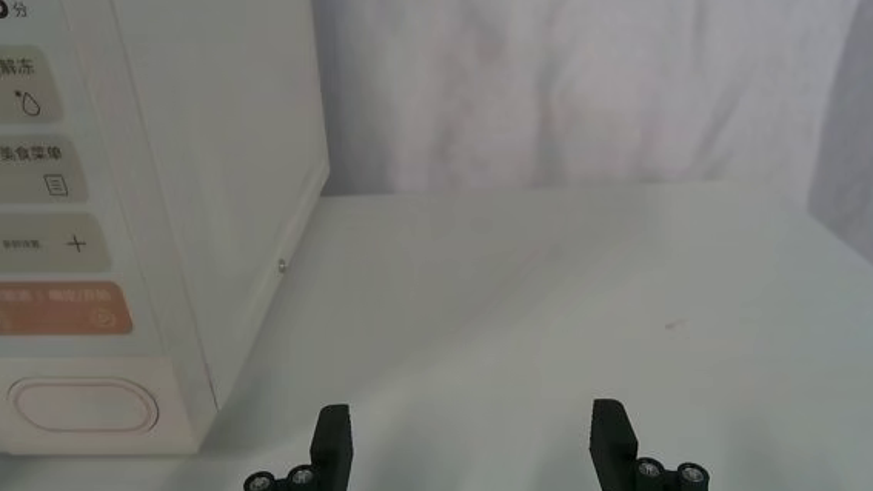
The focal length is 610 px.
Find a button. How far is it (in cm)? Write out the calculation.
Location: (85, 405)
Edges: (14, 405), (154, 405)
Span in pixels = 154 - 14 = 140 px
Physical span ≈ 5.5 cm
Distance from the camera = focal length · physical span / span in pixels = 610 · 5.5 / 140 = 24.0 cm
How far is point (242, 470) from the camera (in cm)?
26.2
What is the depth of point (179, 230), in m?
0.229
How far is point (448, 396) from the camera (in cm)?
30.0
